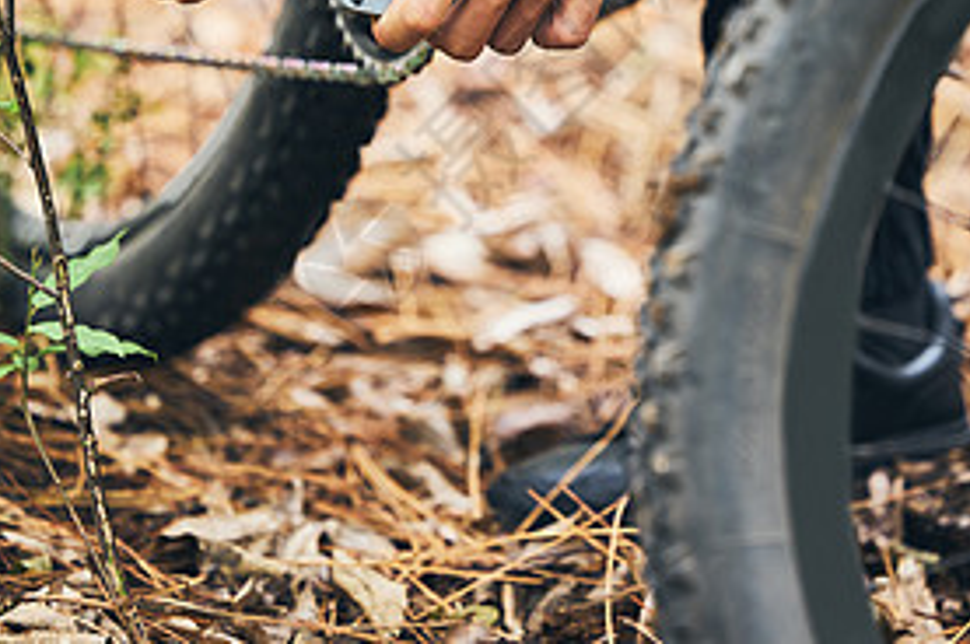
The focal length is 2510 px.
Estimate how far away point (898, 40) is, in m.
0.930
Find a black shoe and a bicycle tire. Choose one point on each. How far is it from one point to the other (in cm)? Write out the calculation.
Black shoe: at (880, 421), depth ~ 139.3 cm
Bicycle tire: at (271, 113), depth ~ 144.2 cm
Offset in the image plane ~ 38.3 cm
Depth offset = 144.2 - 139.3 = 4.9 cm
Distance = sqrt(offset in the image plane**2 + depth offset**2) = sqrt(38.3**2 + 4.9**2) = 38.6 cm
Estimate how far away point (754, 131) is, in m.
0.924
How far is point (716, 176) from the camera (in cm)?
92.5
